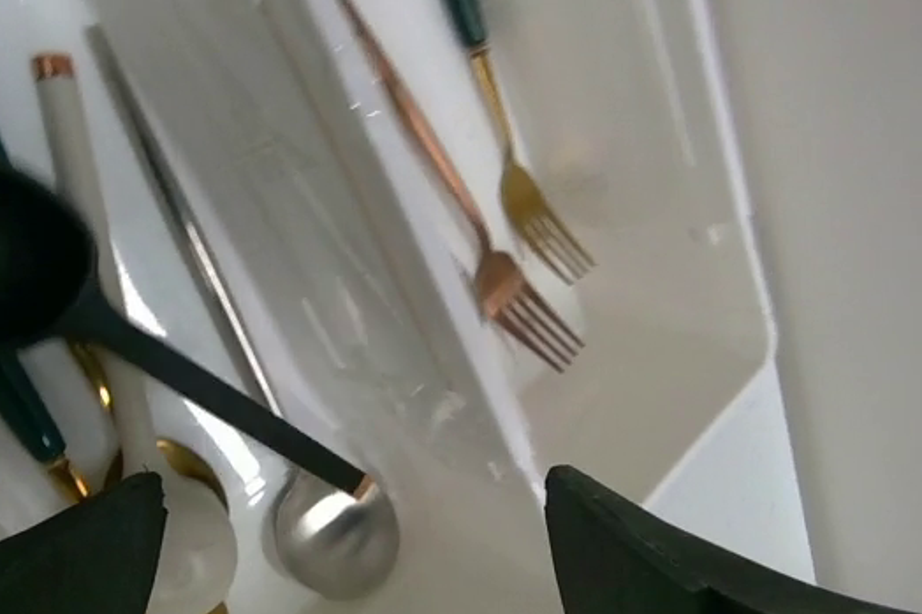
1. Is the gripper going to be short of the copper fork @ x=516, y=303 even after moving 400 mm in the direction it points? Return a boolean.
false
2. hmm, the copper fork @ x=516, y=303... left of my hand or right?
right
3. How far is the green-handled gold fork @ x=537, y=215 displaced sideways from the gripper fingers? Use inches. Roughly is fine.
right 3 in
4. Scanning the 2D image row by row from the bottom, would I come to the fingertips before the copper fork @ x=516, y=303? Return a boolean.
true
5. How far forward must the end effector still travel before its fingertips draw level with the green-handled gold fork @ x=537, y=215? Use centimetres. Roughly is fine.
around 18 cm
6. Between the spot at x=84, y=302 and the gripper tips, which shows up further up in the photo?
the spot at x=84, y=302
